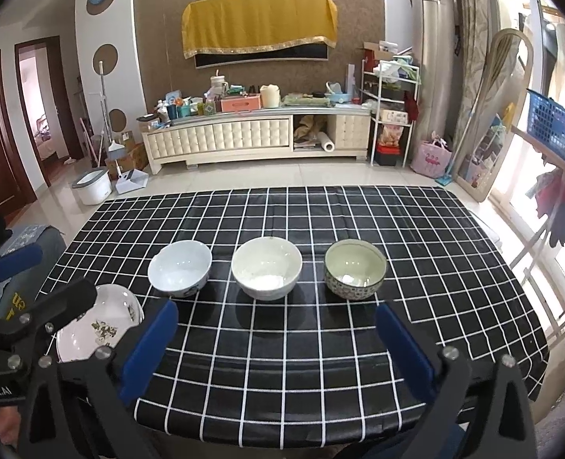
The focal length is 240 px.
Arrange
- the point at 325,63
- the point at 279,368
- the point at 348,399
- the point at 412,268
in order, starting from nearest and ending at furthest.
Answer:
the point at 348,399 → the point at 279,368 → the point at 412,268 → the point at 325,63

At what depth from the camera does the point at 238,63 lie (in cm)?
144.0

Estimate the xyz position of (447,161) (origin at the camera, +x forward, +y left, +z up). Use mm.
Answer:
(1439, -1233, 507)

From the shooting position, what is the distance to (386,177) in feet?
4.972

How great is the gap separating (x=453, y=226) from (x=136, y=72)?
7.307 ft

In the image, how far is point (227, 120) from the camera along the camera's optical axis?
4.765 ft

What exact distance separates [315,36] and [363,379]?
74.28 inches

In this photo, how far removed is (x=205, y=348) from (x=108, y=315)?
174mm

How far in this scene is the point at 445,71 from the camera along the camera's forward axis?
1.138 m

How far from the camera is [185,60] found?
1.404 meters

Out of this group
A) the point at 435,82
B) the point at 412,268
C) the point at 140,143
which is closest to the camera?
the point at 412,268

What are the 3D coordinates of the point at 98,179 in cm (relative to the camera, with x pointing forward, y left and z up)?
(128.9, 126.3, 35.0)

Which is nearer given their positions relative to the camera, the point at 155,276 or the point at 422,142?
the point at 155,276

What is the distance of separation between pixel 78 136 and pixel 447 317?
3839 millimetres

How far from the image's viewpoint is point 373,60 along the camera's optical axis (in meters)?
1.292

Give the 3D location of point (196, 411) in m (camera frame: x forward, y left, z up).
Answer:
(0.222, 0.104, -0.224)

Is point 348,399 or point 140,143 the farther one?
point 140,143

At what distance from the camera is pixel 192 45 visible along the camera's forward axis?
1270 millimetres

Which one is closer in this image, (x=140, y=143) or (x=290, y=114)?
(x=290, y=114)

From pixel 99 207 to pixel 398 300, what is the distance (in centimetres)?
80.3

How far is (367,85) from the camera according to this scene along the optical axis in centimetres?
150.7

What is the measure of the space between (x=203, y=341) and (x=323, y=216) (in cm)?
34.7

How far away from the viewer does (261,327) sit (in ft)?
1.060
